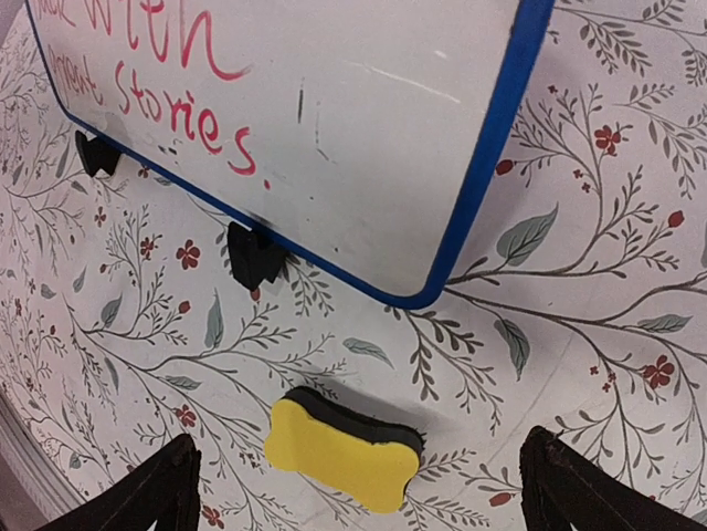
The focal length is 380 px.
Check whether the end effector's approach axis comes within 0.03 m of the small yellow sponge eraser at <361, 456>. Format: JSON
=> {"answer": false}
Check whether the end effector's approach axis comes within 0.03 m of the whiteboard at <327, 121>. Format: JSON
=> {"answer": false}
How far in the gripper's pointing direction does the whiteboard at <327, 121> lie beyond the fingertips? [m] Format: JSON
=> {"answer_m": 0.040}
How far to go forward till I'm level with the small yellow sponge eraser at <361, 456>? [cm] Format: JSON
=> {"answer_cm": 3.4}
